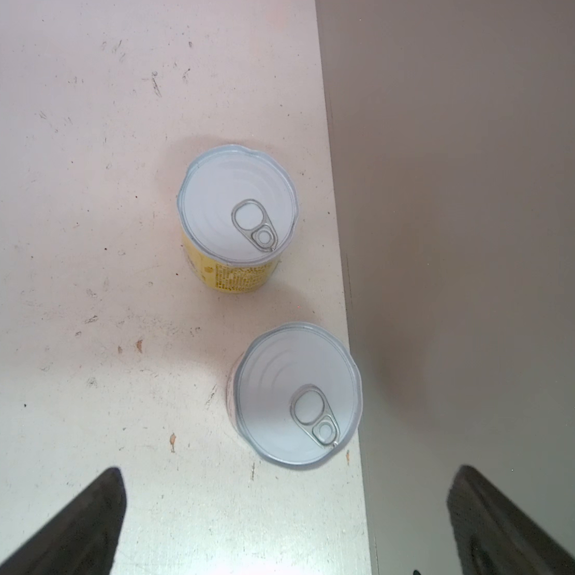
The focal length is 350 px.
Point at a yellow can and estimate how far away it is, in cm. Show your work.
Location: (239, 208)
Edges: (177, 200), (291, 238)
Span in the image = √((291 − 177)² + (238 − 200)²) = 120 px
Real span ≈ 7.1 cm
Distance = focal length × real span ÷ span in the image = 350 × 7.1 ÷ 120 = 20.7 cm
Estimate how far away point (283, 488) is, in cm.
23.6
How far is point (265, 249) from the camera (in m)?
0.209
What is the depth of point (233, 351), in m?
0.250
